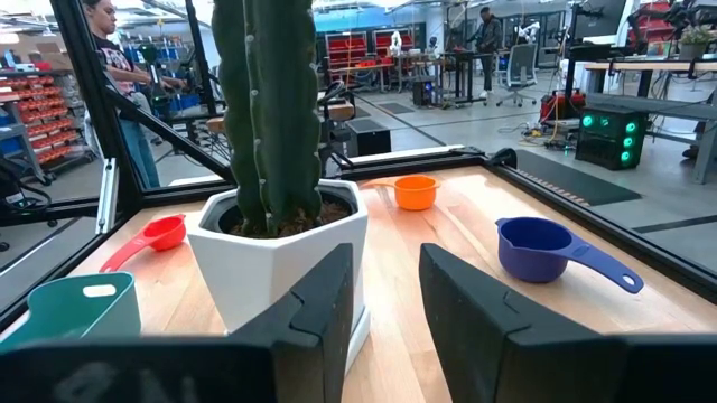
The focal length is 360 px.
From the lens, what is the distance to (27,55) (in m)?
4.182

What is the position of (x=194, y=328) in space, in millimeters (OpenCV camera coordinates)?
(-167, 132, 368)

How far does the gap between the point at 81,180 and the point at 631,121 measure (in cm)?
541.1

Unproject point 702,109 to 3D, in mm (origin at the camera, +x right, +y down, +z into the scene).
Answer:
(2566, -674, 2663)

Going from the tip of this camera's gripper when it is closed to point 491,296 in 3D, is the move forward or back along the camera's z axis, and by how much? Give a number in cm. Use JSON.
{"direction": "back", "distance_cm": 3.5}

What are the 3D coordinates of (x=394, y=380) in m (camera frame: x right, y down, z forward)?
(0.030, 0.144, 0.288)

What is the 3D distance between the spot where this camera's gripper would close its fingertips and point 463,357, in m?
0.038

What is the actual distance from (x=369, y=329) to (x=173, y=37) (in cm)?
489.3

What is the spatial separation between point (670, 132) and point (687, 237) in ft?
5.953

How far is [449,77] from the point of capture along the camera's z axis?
5.950m

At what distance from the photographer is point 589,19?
368.2cm

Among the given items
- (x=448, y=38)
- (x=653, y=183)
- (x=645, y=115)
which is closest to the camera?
(x=653, y=183)

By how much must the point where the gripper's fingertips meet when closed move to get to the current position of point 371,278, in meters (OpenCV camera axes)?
(0.006, 0.074, 0.318)

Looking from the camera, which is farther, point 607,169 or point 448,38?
point 448,38

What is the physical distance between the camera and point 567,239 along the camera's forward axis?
1.264ft

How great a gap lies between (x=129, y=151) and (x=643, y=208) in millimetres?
2918

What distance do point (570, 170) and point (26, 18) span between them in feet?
20.108

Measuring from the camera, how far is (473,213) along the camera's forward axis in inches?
22.28

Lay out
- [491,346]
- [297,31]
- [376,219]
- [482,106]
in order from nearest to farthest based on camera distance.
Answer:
[491,346] → [297,31] → [376,219] → [482,106]

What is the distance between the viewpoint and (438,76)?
5.775 m

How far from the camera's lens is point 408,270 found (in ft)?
1.428

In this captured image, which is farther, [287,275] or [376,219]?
[376,219]

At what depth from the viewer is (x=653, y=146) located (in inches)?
143.10

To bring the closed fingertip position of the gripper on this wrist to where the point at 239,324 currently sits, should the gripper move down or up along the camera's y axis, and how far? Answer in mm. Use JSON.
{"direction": "down", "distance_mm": 77}

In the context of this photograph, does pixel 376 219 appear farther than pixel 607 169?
No

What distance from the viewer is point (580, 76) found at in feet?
13.084

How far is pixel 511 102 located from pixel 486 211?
6083mm
